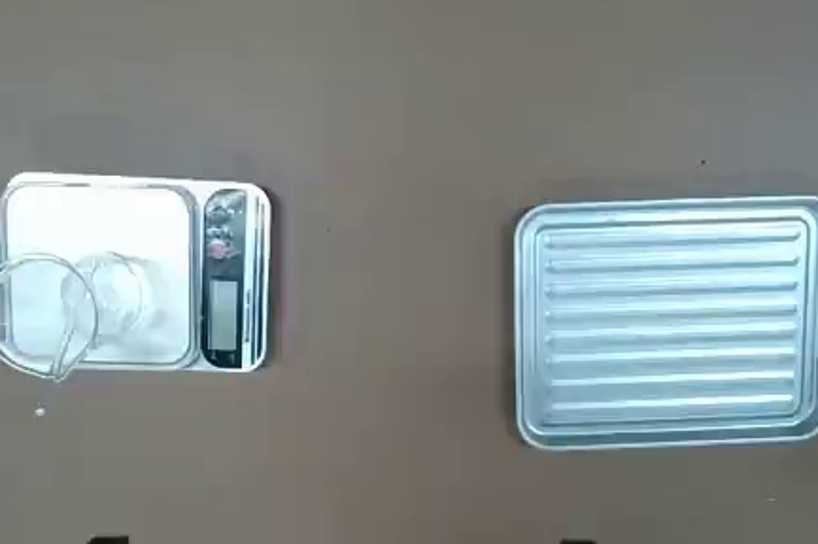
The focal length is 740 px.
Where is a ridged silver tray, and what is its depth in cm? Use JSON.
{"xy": [677, 318], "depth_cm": 58.9}
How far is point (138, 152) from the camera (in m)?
0.572
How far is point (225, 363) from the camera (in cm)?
57.7
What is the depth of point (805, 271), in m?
0.584
